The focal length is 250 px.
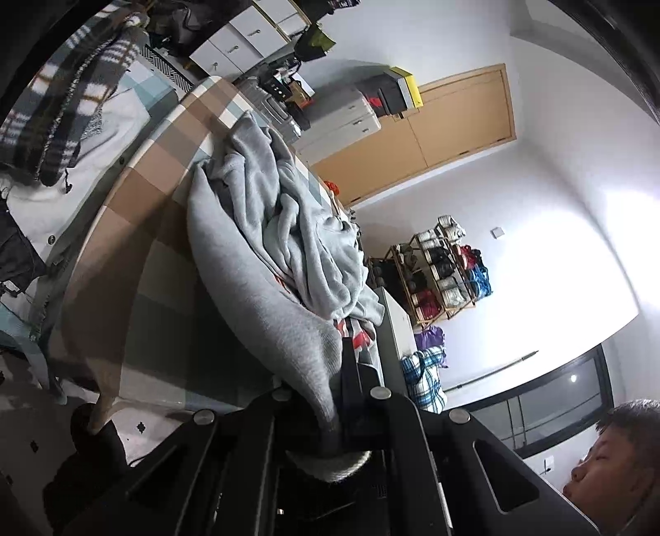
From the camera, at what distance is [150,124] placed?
0.795 feet

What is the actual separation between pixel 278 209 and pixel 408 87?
1540mm

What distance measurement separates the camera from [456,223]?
64.27 inches

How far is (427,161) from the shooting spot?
2.115 metres

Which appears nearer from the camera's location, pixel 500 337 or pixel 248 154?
pixel 248 154

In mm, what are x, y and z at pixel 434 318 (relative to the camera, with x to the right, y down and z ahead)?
(699, 232, 1532)

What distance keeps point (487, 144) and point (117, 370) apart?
286.9cm

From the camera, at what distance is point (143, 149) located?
0.191 meters

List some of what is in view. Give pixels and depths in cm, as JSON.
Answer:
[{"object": "grey sweatshirt", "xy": [264, 248], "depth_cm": 31.7}, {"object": "checked worktop", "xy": [165, 173], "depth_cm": 21.5}]

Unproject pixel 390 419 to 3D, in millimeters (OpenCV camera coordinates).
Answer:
(19, 41, 67)

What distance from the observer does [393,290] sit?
5.814 ft

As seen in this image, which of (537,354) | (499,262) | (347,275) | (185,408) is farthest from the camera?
(499,262)

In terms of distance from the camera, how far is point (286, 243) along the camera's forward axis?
32.0cm

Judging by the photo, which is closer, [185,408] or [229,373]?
[185,408]

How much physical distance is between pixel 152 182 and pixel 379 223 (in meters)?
2.316

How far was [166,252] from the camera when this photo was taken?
196 millimetres

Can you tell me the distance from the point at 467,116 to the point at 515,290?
1547mm

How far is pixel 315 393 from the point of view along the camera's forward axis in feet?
0.269
